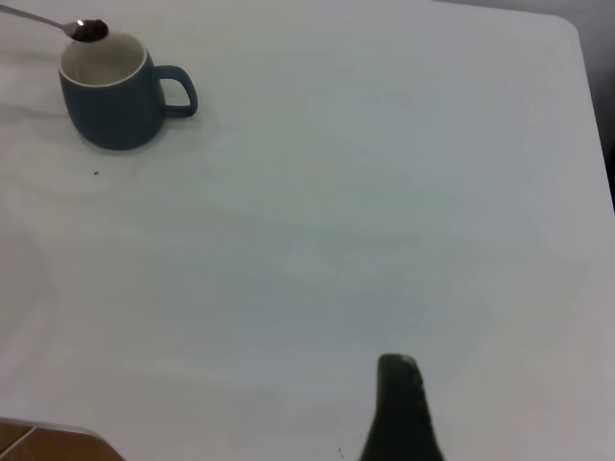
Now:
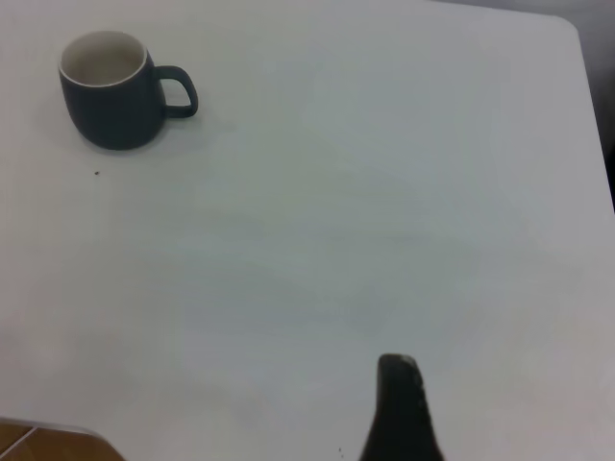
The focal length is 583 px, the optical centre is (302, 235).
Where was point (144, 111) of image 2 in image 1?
[144, 111]
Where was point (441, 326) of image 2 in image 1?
[441, 326]
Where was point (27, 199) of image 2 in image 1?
[26, 199]
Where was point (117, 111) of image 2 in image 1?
[117, 111]
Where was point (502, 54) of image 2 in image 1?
[502, 54]
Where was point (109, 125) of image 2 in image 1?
[108, 125]
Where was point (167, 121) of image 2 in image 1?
[167, 121]
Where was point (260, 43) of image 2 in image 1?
[260, 43]
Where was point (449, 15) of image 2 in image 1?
[449, 16]
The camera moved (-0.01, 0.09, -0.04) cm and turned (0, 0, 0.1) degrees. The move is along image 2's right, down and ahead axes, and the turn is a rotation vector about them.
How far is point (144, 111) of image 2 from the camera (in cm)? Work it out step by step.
Same point in image 1: (144, 111)
Lens distortion: small
Corrected for the turn = (144, 111) rotated by (0, 0, -0.1) degrees = (144, 111)
Parallax in x = 144 - 144 = 0 px, too small to triangulate
Depth by eye ~ 57.8 cm
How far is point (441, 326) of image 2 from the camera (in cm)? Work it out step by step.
Same point in image 1: (441, 326)
Lens distortion: small
Corrected for the turn = (441, 326) rotated by (0, 0, -0.1) degrees = (441, 326)
Parallax in x = 441 - 441 = 0 px, too small to triangulate
Depth by eye ~ 51.7 cm
